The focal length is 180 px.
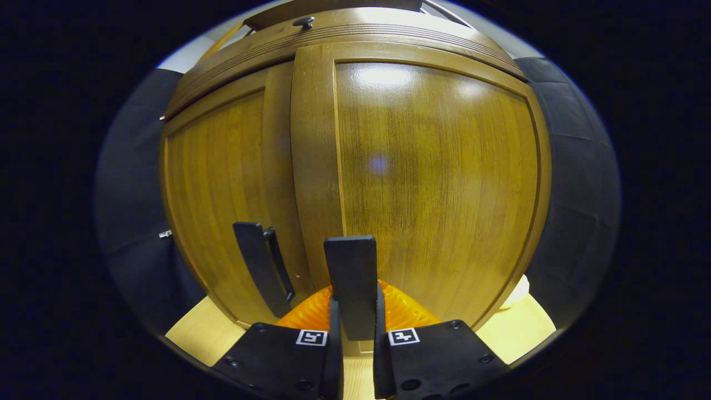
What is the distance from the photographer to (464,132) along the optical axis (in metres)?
0.110

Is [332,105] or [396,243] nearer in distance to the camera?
[332,105]

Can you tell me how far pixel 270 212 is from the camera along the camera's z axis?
0.130 metres

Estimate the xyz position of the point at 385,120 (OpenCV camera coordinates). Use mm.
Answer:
(20, -68, 113)

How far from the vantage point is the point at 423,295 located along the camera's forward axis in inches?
6.44

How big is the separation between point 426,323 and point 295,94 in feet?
0.587

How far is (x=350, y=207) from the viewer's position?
5.24 inches

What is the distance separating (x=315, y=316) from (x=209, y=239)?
0.562 feet

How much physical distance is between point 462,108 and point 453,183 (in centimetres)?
7.2

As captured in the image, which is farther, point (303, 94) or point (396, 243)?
point (396, 243)

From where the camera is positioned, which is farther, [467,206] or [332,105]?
[467,206]

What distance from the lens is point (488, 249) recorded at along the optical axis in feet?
0.461

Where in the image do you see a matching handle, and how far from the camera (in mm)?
(261, 267), 115 mm

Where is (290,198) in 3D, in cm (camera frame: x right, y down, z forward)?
(-4.8, -0.5, 12.2)

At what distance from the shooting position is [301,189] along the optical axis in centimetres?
11.6

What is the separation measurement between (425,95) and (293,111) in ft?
0.324

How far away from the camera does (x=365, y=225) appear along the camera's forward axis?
138mm

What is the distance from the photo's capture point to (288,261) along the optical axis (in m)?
0.138
